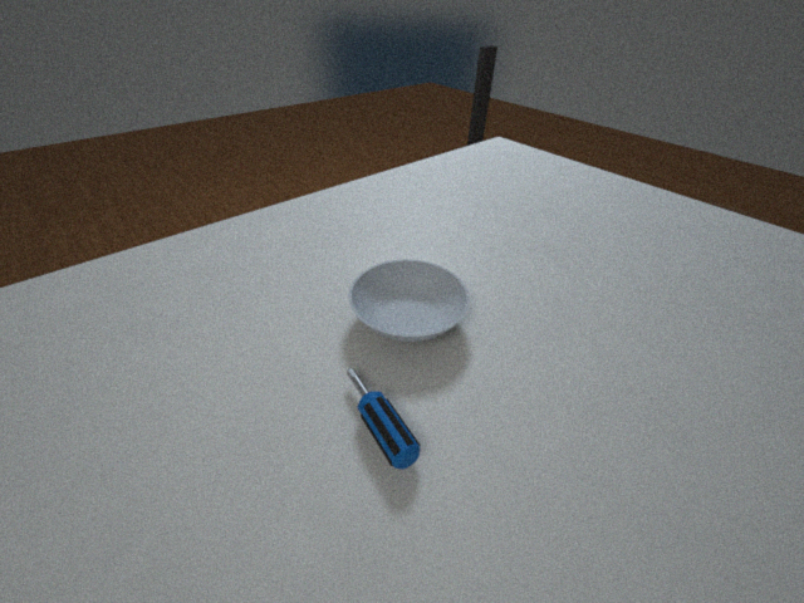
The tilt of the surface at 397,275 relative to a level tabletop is 52 degrees.
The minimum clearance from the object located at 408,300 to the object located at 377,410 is 1.5 in.
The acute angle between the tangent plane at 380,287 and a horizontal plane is 45 degrees.
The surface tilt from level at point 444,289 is 49 degrees.
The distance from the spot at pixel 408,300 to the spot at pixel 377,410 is 6.0 in.
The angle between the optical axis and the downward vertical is 50 degrees.
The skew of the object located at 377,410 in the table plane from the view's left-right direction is 58 degrees.
